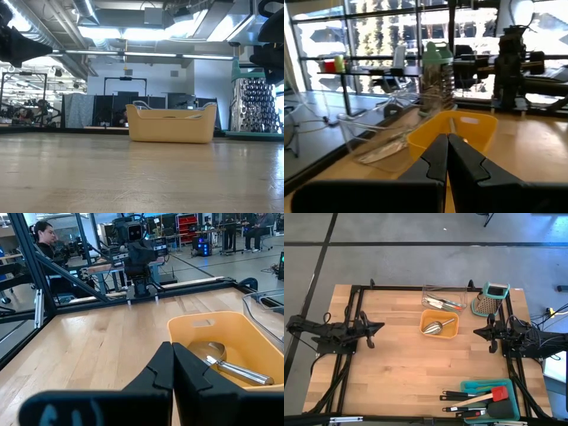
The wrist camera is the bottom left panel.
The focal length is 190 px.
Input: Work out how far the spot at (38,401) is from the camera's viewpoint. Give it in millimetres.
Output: Around 36 millimetres
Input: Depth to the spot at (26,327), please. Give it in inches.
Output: Around 28.4 inches
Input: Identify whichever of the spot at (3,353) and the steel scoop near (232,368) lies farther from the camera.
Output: The spot at (3,353)
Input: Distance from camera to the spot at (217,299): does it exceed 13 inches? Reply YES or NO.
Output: YES
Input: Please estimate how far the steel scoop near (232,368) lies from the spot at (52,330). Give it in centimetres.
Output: Around 55.7 centimetres
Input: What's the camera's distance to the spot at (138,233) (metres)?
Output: Around 0.574 metres
